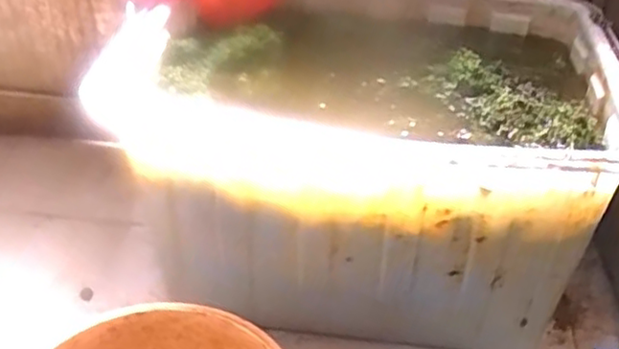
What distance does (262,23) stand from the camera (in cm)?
123.6

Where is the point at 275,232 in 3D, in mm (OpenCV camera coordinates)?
(-47, 82, 944)

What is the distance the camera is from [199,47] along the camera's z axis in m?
1.190

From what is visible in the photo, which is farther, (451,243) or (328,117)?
(328,117)

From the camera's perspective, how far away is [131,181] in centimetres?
154.7

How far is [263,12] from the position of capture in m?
1.238

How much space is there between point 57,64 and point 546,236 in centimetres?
123.6

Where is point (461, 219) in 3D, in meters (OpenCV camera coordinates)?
(0.207, 0.061, 0.909)

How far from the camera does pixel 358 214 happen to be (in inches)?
36.03

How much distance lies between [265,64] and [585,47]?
0.550 meters

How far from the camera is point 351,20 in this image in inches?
52.68

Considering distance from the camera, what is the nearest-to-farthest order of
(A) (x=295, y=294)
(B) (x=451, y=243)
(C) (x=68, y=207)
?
(B) (x=451, y=243) < (A) (x=295, y=294) < (C) (x=68, y=207)

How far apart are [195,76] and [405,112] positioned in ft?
1.184

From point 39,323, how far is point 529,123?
98.8 centimetres

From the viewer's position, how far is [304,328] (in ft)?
3.782

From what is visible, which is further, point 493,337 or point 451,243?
point 493,337

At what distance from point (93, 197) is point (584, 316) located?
1072mm

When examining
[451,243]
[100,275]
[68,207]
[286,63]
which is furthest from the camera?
[68,207]

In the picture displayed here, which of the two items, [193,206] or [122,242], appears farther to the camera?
[122,242]

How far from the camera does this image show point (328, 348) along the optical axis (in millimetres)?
1167

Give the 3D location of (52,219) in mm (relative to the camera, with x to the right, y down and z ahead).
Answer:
(-552, 99, 1479)

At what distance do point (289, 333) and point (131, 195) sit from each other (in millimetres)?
546

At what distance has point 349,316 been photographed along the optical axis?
3.593 feet
